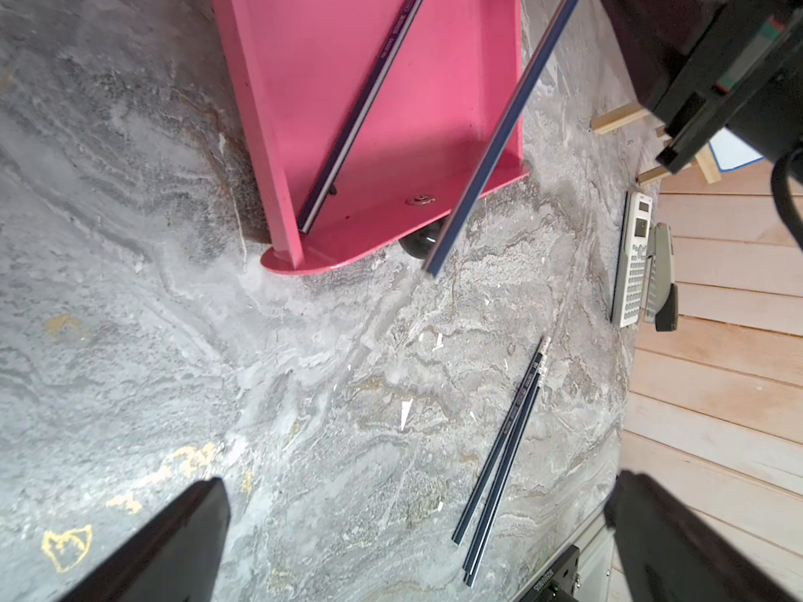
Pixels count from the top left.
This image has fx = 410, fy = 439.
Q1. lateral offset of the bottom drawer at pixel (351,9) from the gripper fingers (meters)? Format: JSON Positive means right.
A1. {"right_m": -0.031}

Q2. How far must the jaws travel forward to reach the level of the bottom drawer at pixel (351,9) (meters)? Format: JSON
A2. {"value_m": 0.154}

